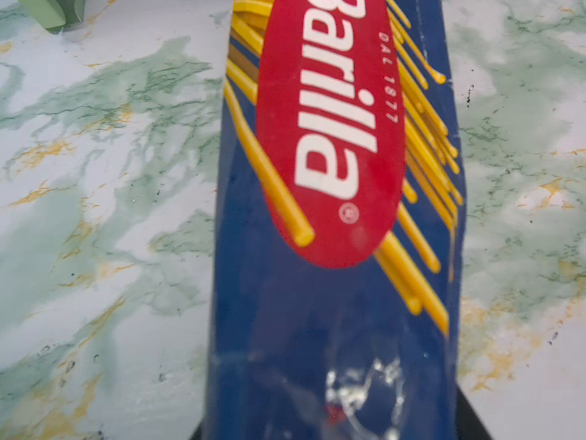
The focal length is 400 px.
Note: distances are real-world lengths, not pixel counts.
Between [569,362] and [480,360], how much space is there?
0.122ft

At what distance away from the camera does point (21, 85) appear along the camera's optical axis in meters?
0.245

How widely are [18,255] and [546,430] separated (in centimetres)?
24.4

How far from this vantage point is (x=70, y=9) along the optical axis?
0.242 metres

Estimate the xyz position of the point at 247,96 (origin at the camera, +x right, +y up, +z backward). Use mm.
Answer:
(-9, 25, -85)

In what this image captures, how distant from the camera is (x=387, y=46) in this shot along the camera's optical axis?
92 millimetres

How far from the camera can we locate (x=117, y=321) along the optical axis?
7.80 inches

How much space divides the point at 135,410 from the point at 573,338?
0.186m

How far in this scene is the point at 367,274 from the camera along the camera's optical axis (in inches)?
2.72

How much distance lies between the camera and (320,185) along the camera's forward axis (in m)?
0.074

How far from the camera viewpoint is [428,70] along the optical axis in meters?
0.095

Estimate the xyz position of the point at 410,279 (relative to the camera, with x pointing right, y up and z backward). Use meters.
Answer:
(0.021, -0.009, -0.070)

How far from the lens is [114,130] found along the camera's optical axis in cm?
22.8

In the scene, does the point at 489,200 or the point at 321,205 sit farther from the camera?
the point at 489,200

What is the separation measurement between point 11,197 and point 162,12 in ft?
0.424

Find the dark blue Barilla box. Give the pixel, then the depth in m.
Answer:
(337, 187), 0.074 m

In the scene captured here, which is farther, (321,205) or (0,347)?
(0,347)

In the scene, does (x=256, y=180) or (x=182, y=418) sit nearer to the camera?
(x=256, y=180)
